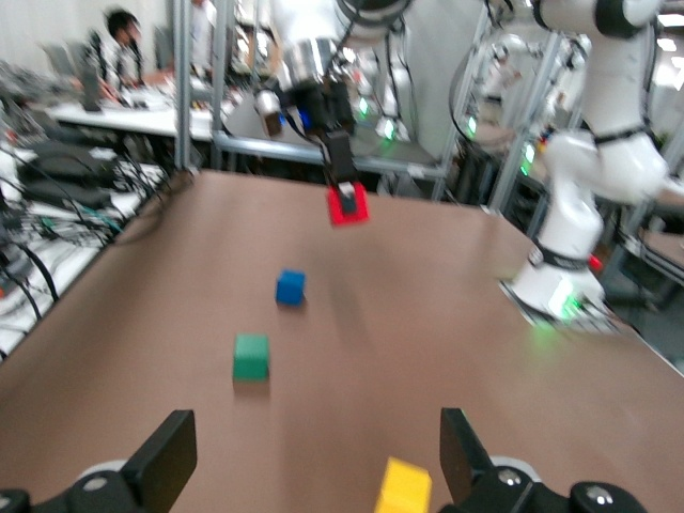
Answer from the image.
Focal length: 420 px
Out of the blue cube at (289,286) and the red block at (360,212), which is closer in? the red block
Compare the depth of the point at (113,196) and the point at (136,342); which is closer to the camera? the point at (136,342)
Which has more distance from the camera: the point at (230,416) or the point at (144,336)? the point at (144,336)
